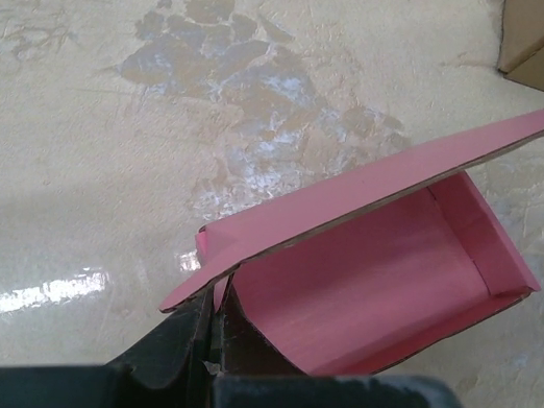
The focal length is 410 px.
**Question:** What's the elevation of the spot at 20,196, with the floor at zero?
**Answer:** Its height is 0.0 inches.

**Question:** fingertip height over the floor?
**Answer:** The drop is 1.8 inches.

